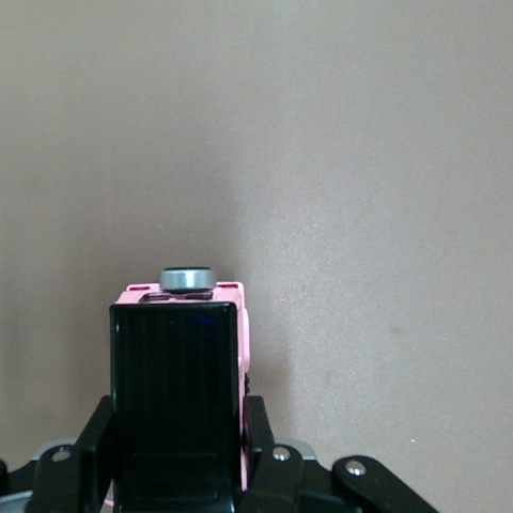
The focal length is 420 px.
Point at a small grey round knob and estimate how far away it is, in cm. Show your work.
Position in the image: (176, 278)
Edges: (160, 280), (216, 280)
Apparent size = 216 - 160 = 56 px
Physical size ~ 1.9 cm
Distance = focal length * physical size / apparent size = 420 * 1.9 / 56 = 14.2 cm
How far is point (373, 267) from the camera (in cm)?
17.7
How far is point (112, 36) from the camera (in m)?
0.18
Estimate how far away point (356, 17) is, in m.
0.18
